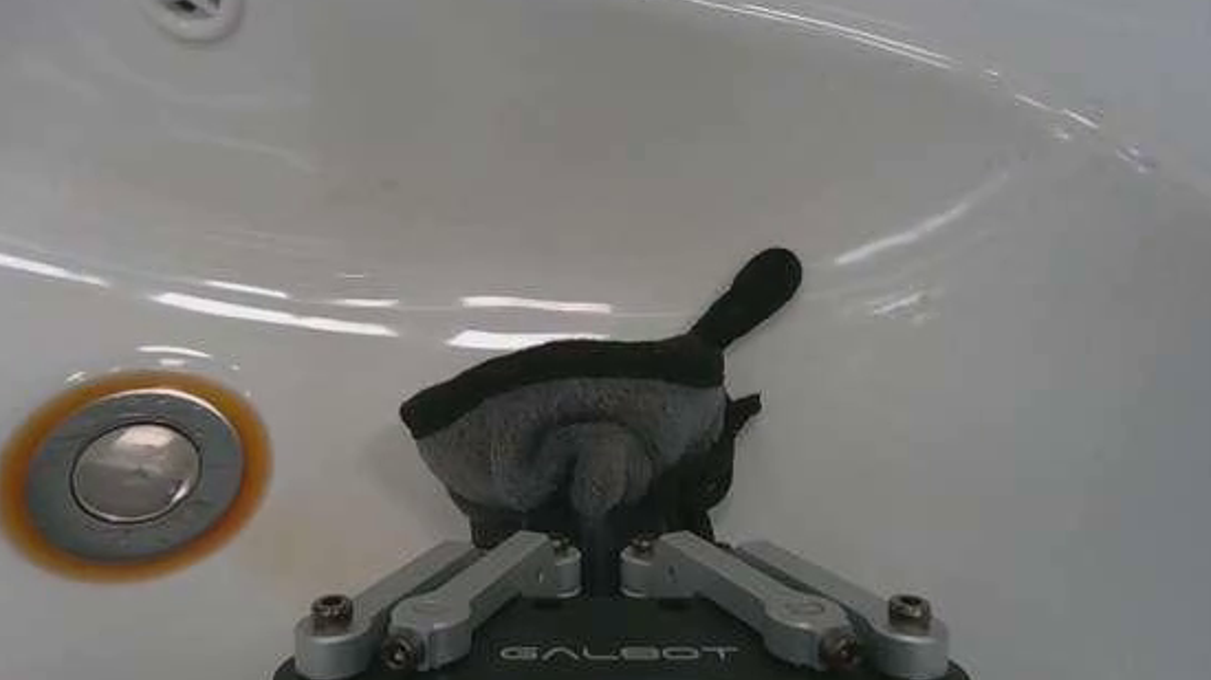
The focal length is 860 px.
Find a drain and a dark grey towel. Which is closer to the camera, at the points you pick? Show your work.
Drain: at (135, 467), depth ~ 25.2 cm
Dark grey towel: at (562, 419), depth ~ 19.8 cm
Compare the depths: 19.8 < 25.2
Answer: dark grey towel
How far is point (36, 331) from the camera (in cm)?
26.6
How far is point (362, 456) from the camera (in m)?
0.261
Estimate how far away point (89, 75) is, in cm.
24.7
